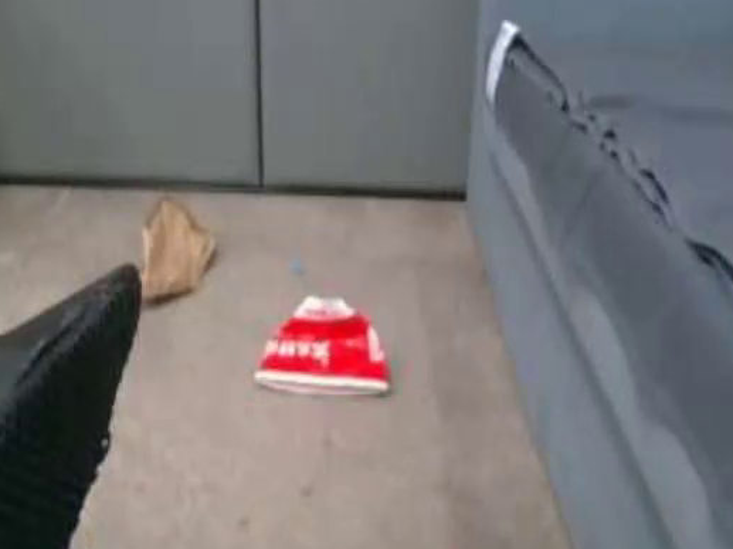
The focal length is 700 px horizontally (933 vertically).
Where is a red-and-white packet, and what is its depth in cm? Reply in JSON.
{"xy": [325, 349], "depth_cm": 92.6}
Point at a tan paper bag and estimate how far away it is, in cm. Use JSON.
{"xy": [179, 247], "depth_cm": 114.0}
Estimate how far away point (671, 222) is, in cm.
52.6
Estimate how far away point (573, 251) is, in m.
0.675
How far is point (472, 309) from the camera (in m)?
1.086
